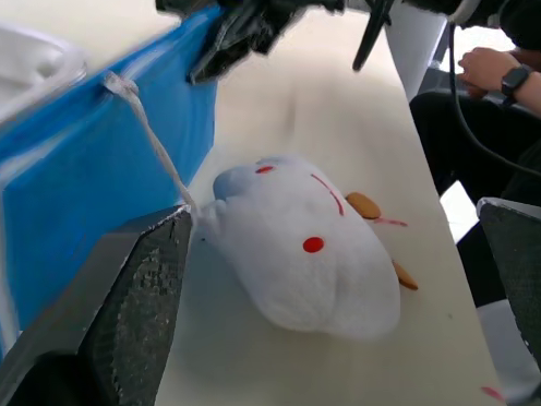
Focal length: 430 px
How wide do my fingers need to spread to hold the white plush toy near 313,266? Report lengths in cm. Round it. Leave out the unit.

6

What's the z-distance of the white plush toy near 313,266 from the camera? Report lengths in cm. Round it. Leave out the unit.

17

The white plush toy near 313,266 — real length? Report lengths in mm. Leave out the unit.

90

